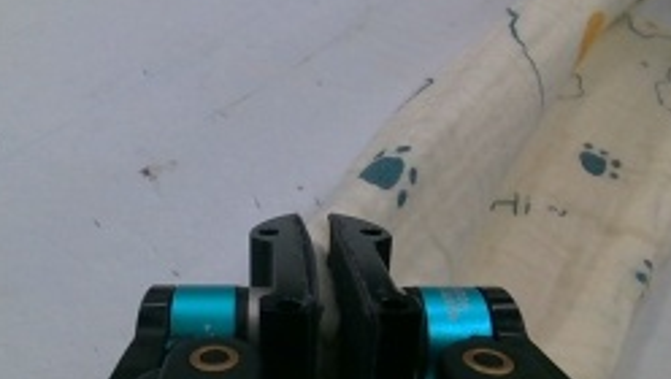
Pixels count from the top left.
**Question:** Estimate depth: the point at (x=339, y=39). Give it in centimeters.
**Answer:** ~27.8 centimeters.

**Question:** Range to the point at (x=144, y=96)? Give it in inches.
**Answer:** ~8.9 inches.

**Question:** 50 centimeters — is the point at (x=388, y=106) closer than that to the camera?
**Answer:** Yes.

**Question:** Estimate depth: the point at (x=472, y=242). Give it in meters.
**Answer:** ~0.198 meters.

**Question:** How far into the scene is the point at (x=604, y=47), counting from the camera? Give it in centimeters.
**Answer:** ~30.5 centimeters.

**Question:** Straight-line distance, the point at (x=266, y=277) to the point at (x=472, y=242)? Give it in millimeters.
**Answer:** ~114 millimeters.

